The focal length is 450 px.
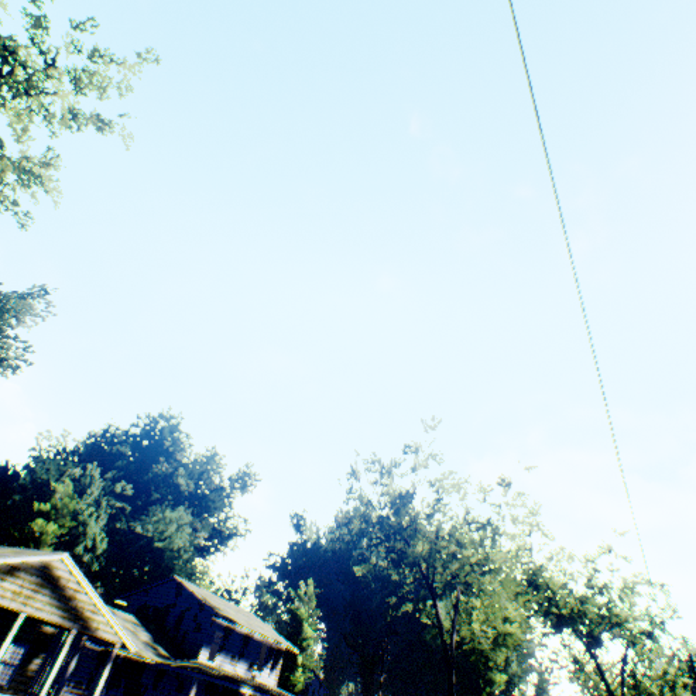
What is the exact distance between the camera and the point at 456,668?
74.3 m

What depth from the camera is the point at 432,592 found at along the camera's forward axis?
36700mm

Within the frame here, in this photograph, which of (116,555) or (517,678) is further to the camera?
(517,678)

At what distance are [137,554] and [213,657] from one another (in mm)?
21718

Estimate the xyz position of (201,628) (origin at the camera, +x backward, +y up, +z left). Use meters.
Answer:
(-35.81, -21.02, 11.20)

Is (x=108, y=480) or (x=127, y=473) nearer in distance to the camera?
(x=108, y=480)

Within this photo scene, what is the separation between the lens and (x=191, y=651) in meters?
35.1

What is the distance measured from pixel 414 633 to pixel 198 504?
48.1 metres

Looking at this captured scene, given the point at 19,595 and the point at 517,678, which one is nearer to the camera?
the point at 19,595

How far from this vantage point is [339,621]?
264ft

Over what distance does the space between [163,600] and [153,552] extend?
13606mm

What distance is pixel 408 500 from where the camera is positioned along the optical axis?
3587cm

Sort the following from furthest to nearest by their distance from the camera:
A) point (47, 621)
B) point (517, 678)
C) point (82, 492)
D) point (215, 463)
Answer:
point (517, 678), point (215, 463), point (82, 492), point (47, 621)

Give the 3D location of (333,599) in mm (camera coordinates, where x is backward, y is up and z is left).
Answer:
(-80285, -41988, 2612)

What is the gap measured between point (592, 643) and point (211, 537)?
44632 mm

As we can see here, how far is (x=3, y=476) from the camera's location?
4964 cm

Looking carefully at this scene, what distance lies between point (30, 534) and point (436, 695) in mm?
68033

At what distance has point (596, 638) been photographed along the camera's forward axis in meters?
52.5

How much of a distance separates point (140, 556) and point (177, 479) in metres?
8.97

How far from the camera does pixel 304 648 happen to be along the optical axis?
64.5 m

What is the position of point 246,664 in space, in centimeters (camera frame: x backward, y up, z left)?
(-3839, -2515, 827)

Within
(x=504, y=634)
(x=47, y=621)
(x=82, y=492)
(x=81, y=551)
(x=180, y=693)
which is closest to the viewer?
(x=47, y=621)

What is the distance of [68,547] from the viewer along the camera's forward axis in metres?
46.5
